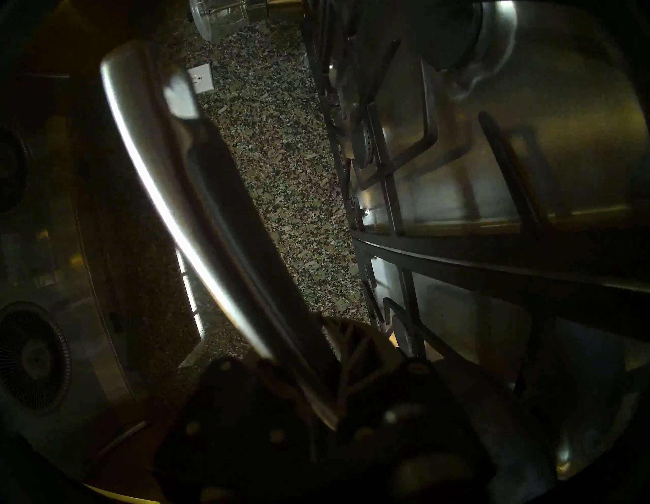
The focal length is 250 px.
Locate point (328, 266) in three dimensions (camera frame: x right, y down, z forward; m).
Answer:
(0.017, 0.037, 0.549)

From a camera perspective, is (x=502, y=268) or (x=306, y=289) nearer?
(x=502, y=268)

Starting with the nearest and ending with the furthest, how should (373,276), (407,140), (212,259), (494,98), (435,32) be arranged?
1. (212,259)
2. (494,98)
3. (435,32)
4. (407,140)
5. (373,276)

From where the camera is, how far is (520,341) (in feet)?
0.361

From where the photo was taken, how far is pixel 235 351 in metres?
0.552

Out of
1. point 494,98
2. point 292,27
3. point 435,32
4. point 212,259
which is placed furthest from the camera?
point 292,27

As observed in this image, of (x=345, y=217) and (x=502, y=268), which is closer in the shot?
(x=502, y=268)

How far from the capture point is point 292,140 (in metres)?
0.524

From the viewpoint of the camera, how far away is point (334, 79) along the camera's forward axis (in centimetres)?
34.3

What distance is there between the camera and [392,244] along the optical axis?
258mm

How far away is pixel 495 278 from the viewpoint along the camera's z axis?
0.111 meters

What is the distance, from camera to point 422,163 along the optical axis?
0.172 m

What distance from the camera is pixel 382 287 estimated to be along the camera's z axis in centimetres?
36.4

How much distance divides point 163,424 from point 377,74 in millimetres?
809

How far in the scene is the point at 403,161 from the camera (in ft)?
0.642

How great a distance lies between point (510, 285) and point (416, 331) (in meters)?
0.170

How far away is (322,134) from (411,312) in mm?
429

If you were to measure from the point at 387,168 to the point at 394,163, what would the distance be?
17mm

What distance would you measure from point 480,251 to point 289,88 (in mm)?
554

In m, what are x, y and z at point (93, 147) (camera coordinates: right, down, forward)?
(-0.553, -0.248, 0.492)

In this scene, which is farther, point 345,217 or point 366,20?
point 345,217

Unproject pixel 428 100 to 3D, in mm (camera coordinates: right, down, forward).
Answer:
(65, -91, 138)

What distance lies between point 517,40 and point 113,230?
0.714 m
